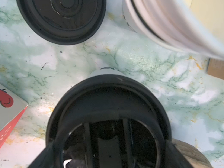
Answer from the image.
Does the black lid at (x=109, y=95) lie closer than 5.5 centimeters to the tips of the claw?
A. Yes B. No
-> A
